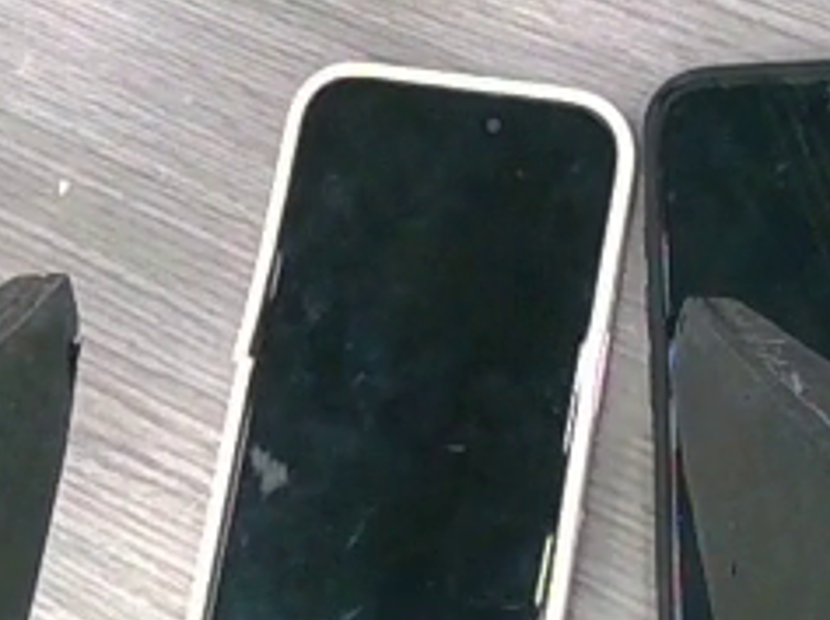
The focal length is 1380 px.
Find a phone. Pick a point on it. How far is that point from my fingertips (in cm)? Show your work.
Where the fingertips would meet: at (368, 326), depth: about 14.9 cm
Phone: at (383, 565), depth: about 27.6 cm
Forward = object depth - fingertip depth = 27.6 - 14.9 = 12.7 cm
Right of the fingertips: about 0.1 cm
Down from the fingertips: about 6.4 cm
Distance = sqrt(forward^2 + right^2 + down^2) = sqrt(12.7^2 + 0.1^2 + 6.4^2) = 14.2 cm
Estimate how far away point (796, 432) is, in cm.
10.3
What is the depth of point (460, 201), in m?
0.29
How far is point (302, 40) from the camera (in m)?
0.31
